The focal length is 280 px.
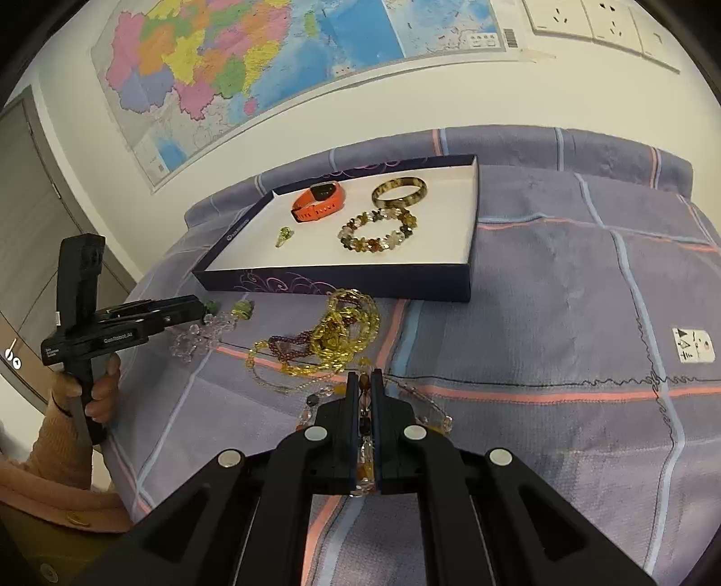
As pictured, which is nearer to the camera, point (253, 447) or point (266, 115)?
point (253, 447)

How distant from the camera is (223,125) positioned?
399 mm

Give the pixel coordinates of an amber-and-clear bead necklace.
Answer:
(365, 433)

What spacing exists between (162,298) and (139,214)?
729mm

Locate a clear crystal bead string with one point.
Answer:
(198,336)

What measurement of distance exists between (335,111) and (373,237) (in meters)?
0.261

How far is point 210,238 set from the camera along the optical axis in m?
0.423

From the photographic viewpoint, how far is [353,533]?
9.7cm

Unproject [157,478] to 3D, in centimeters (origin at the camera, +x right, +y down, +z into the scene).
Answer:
(-16.2, 13.1, 14.4)

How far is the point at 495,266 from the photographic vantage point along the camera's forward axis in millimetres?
177

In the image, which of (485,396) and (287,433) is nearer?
(485,396)

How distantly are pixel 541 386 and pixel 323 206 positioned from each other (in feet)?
0.907

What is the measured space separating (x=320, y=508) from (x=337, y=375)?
7.9 centimetres

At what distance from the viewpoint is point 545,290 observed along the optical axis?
0.486ft

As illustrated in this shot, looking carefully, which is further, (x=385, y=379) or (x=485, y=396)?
(x=385, y=379)

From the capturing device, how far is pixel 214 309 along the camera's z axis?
0.857ft

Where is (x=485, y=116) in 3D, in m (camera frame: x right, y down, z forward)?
(0.165, -0.260, 0.273)

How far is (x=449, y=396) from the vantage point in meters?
0.131

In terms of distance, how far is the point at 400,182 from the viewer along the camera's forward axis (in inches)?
11.74
